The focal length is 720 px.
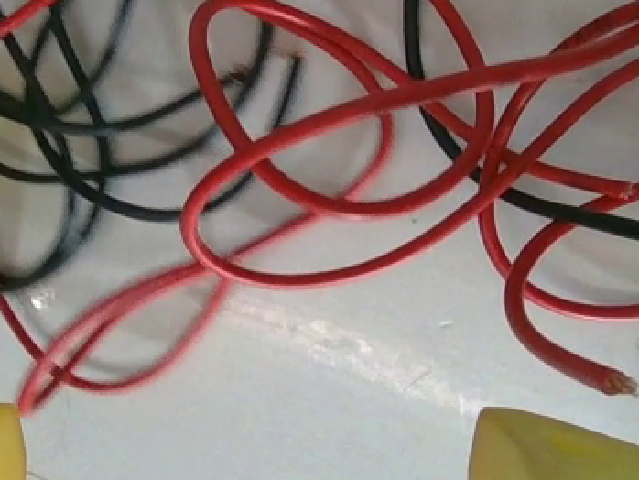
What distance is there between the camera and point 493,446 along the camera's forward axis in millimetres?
93

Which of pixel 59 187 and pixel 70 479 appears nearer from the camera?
pixel 59 187

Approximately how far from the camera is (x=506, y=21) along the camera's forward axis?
0.15m

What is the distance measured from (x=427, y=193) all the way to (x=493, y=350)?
3.9 cm

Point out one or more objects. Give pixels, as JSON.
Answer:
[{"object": "red cable", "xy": [352, 138]}]

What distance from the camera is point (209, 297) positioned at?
0.19 meters

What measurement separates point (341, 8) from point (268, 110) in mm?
29

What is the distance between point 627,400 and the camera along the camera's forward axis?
0.522 feet

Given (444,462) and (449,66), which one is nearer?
(449,66)

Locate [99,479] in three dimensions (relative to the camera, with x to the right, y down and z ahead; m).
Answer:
(-0.065, 0.071, 0.213)

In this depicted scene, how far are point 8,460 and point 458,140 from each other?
0.11 metres

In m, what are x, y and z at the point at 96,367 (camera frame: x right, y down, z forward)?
(-0.064, 0.037, 0.204)

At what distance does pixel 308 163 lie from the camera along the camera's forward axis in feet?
0.56

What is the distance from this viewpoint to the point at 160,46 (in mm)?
175

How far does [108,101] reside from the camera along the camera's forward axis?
0.18 meters

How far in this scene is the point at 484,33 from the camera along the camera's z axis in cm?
15.1

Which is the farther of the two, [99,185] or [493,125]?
[99,185]

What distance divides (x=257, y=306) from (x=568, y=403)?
74 millimetres
